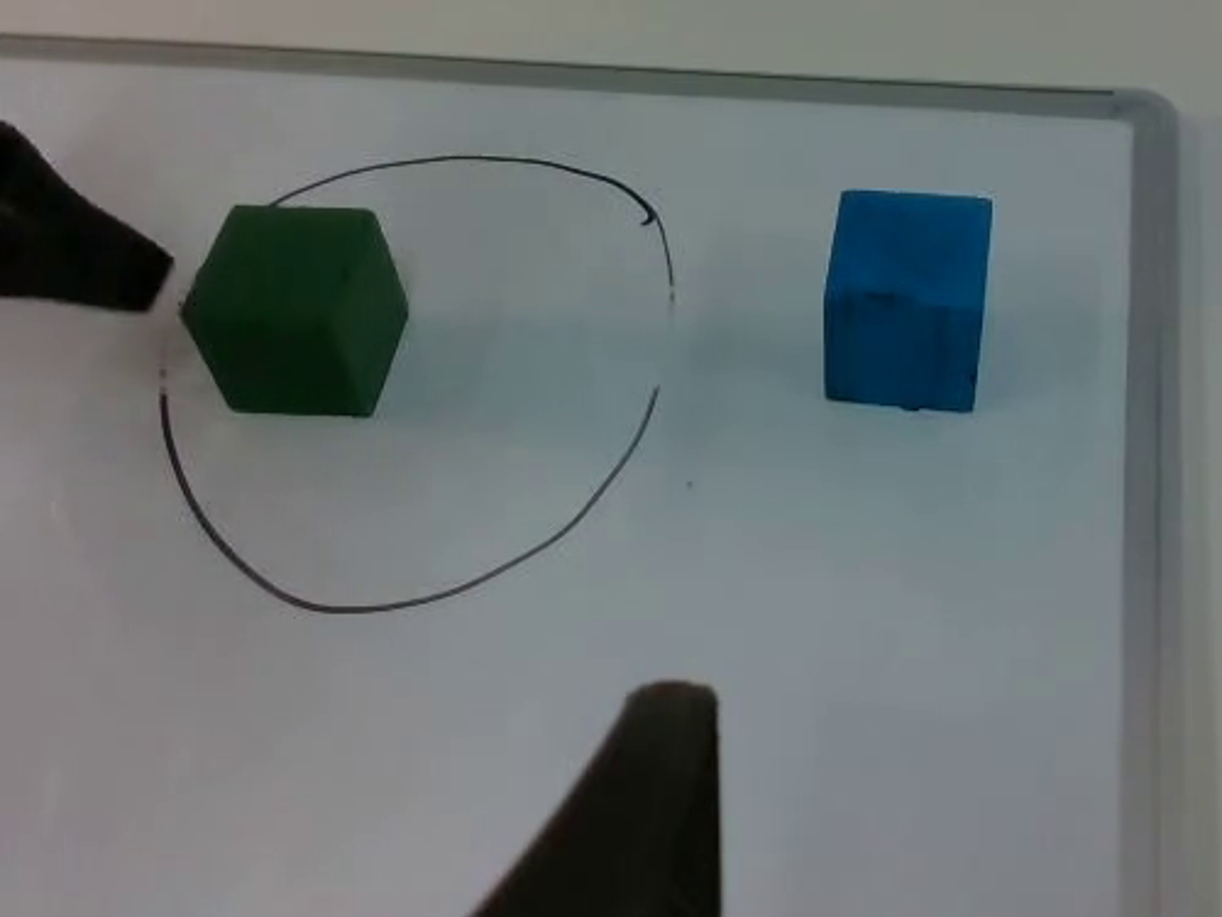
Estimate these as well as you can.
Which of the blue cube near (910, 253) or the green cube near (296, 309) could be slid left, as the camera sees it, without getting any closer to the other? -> the green cube
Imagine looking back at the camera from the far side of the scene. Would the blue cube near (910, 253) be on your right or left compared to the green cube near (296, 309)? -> left
